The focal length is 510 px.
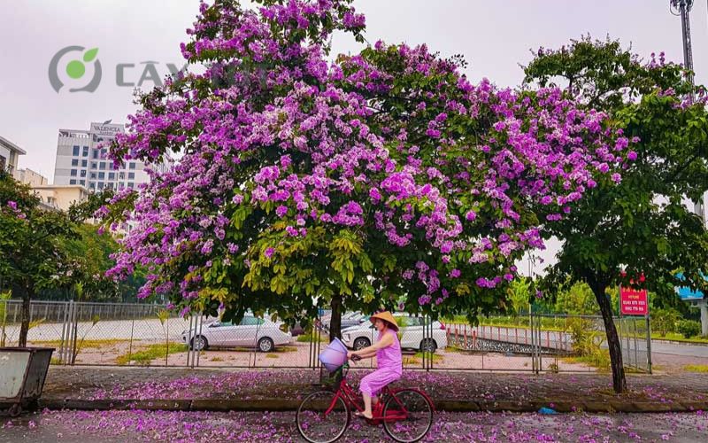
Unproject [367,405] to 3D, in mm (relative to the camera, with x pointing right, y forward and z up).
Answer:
(185, 6875, -2483)

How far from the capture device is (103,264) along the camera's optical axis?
34.1 m

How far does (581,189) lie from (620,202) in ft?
3.19

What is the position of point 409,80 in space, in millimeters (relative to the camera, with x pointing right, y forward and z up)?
(1014, 9320, 2587)

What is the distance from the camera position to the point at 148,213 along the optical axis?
862 cm

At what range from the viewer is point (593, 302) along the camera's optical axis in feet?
122

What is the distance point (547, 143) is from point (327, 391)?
5.64m

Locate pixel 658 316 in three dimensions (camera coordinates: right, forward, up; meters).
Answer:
(22.49, 37.50, -7.02)

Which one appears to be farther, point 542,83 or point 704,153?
point 542,83

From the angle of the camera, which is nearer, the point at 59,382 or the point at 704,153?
the point at 704,153

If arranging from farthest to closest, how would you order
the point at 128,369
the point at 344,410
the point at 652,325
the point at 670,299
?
1. the point at 652,325
2. the point at 128,369
3. the point at 670,299
4. the point at 344,410

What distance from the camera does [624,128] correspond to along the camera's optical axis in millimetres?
9398

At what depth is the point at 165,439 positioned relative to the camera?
7188 mm

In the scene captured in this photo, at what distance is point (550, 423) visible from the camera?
340 inches

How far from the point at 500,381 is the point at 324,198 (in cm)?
791

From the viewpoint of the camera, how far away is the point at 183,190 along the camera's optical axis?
27.5 ft

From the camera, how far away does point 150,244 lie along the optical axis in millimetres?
8562

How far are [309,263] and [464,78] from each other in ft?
15.1

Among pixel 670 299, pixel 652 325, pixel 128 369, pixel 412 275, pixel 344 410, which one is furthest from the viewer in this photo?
pixel 652 325

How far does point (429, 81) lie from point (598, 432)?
644 cm

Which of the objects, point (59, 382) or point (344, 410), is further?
point (59, 382)

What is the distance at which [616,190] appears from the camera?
9.12 m

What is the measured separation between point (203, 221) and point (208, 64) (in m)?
3.39
